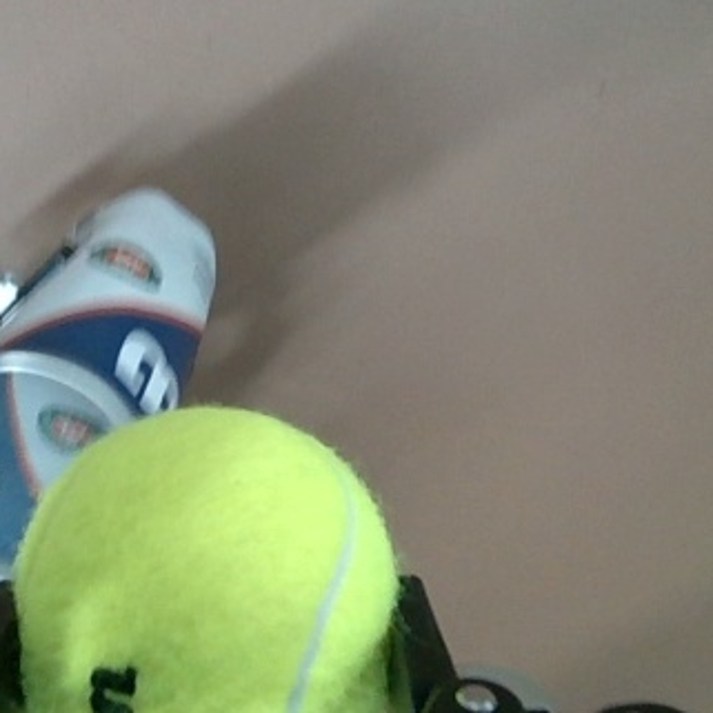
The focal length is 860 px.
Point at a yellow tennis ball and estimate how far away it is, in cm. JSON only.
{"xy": [207, 585], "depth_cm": 12.6}
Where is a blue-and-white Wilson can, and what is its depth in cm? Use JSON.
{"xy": [89, 356], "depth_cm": 26.7}
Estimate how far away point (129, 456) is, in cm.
14.3
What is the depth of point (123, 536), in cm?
13.1
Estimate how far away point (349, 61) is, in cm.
40.3
